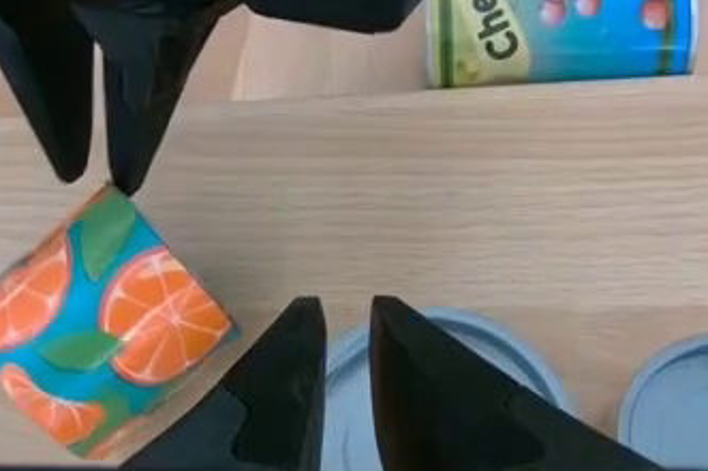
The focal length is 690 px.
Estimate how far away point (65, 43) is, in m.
0.21
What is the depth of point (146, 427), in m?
0.23
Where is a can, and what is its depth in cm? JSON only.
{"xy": [567, 16], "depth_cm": 26.0}
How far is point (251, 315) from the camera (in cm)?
24.1
